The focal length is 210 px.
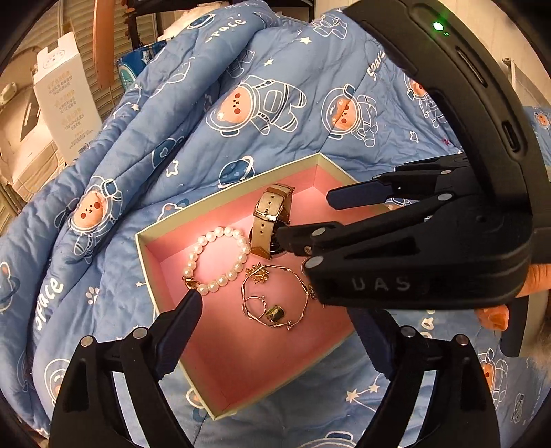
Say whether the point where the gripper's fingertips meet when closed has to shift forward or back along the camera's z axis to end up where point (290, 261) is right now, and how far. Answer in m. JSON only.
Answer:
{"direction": "forward", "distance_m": 0.060}

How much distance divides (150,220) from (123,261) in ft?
0.186

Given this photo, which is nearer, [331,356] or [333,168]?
[331,356]

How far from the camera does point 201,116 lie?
234 millimetres

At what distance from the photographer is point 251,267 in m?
0.187

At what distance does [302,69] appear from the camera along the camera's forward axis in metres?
0.192

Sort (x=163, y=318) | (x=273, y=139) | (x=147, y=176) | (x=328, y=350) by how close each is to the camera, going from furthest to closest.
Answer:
(x=273, y=139)
(x=147, y=176)
(x=328, y=350)
(x=163, y=318)

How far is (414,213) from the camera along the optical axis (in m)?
0.066

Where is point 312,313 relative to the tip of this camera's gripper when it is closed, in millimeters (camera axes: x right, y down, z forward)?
(31, 32, 33)

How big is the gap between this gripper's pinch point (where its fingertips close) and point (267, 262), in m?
0.061

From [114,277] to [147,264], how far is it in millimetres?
70

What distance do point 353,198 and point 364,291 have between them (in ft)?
0.351

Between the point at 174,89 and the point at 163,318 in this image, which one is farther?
the point at 174,89

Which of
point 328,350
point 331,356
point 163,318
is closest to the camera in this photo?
point 163,318

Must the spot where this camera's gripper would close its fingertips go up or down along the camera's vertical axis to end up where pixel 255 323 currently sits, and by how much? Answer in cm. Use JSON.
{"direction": "down", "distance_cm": 3.8}

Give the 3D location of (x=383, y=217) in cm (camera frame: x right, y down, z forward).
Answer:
(4.2, -0.6, 7.5)

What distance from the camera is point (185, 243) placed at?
190 millimetres

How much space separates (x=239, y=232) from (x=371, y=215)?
0.429 ft

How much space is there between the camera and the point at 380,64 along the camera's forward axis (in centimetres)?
22.3

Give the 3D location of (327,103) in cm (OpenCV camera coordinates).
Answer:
(6.7, -16.5, 23.1)

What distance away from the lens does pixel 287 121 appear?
0.737 ft

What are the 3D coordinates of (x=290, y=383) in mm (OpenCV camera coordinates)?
(11, 114, 129)

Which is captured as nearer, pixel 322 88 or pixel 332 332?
pixel 332 332

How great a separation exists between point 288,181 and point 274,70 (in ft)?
0.442

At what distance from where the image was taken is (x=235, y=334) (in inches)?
5.96

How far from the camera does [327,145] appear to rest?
263 mm

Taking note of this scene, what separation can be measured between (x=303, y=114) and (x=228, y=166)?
11.1cm
